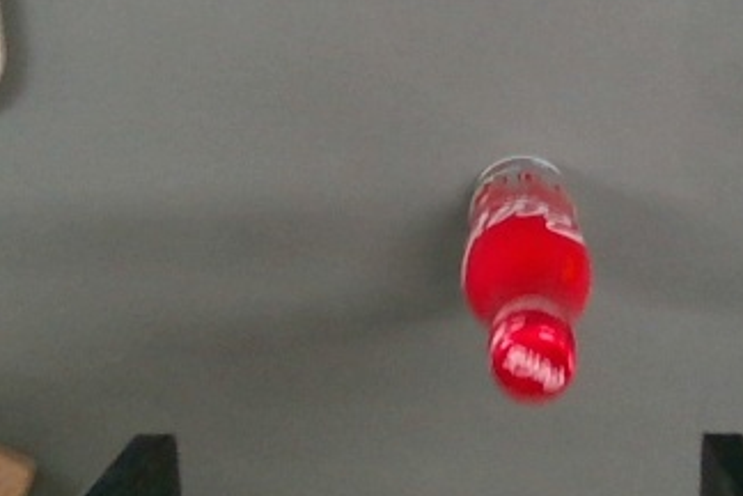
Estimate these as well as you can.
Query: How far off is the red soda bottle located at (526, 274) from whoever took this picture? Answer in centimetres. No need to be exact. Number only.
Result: 30
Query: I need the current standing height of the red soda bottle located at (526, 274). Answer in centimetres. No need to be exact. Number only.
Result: 19
